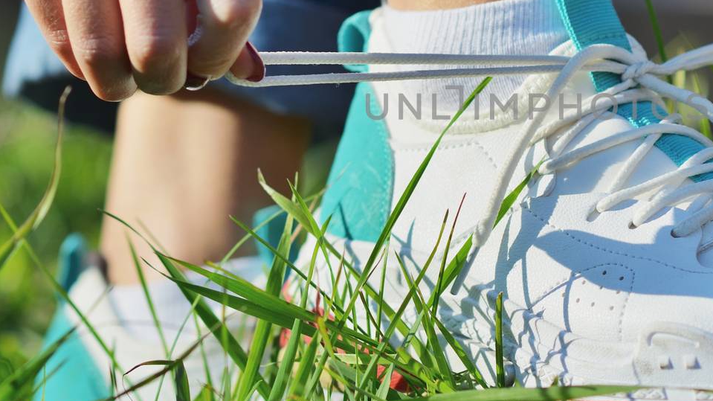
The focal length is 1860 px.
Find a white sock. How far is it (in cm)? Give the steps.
Location: (474, 39)
Opposite edges: (394, 50), (563, 27)
Size in the image = √((563 − 394)² + (50 − 27)²) = 171 px
True size ≈ 6.2 cm
Depth = focal length × true size / size in the image = 1860 × 6.2 / 171 = 67.4 cm
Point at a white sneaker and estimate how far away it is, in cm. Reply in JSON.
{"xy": [647, 247], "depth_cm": 63.4}
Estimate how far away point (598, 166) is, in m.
0.661
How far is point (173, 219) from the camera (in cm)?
88.0
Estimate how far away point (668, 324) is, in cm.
61.4
